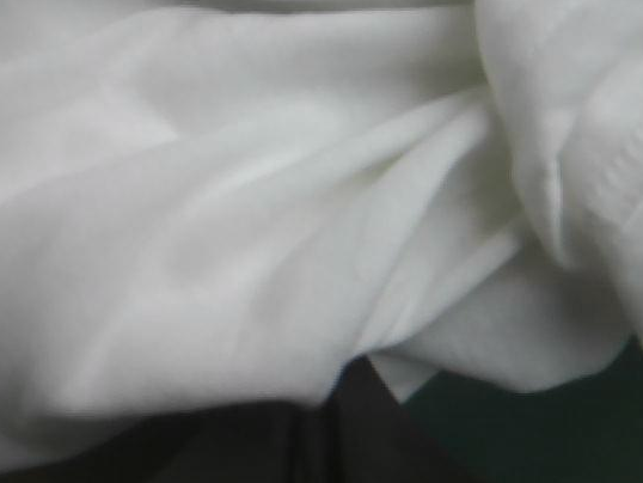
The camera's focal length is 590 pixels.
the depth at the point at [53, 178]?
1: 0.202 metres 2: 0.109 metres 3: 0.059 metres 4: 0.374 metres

2

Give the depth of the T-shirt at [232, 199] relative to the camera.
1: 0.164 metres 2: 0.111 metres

2

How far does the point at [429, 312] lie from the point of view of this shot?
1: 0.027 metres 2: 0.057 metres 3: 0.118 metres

3

